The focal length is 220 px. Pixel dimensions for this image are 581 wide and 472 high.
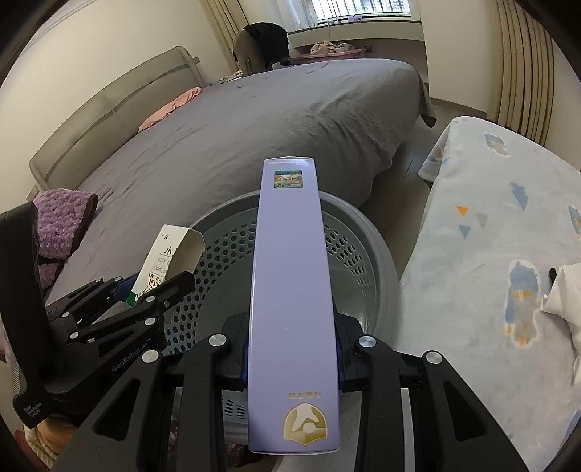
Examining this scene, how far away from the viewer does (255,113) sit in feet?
1.51

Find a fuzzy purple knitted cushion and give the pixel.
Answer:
[62,222]

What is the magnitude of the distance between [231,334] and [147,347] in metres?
0.05

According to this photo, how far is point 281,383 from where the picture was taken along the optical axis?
0.07m

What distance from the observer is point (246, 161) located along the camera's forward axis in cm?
33.7

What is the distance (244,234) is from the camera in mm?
306

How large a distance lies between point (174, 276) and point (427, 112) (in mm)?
1111

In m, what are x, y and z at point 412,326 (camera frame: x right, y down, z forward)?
(0.092, 0.060, 0.145)

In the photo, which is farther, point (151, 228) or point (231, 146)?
point (231, 146)

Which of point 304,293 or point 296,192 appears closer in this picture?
point 304,293

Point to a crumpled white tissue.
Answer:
(567, 291)

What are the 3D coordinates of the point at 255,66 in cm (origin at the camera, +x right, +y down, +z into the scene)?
(-30.7, -153.0, 140.6)

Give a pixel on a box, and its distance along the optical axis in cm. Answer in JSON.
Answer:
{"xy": [292, 309], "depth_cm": 8.4}

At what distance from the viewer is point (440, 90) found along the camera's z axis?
114.0 cm

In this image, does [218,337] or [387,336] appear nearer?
[218,337]

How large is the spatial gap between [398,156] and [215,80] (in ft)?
7.35

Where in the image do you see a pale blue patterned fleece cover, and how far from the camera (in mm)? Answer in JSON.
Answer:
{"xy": [483, 232], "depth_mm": 166}

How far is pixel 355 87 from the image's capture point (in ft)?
1.50

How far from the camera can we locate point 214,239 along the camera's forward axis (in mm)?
291

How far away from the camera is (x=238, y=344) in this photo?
0.262ft

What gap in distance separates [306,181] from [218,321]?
27.9 cm
